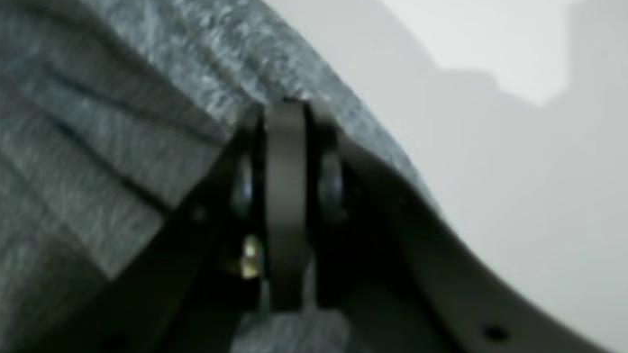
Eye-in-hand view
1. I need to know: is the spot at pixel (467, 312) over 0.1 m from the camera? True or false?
false
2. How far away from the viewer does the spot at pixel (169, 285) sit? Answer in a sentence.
The spot at pixel (169, 285) has a depth from the camera of 0.068 m.
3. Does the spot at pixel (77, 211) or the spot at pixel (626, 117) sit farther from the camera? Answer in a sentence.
Between the spot at pixel (77, 211) and the spot at pixel (626, 117), the object deeper in the scene is the spot at pixel (77, 211).
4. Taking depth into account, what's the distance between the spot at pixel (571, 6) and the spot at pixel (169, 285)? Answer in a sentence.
The estimated distance from the spot at pixel (169, 285) to the spot at pixel (571, 6) is 0.174 m.
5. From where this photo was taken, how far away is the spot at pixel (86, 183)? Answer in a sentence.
The camera is separated from the spot at pixel (86, 183) by 0.233 m.
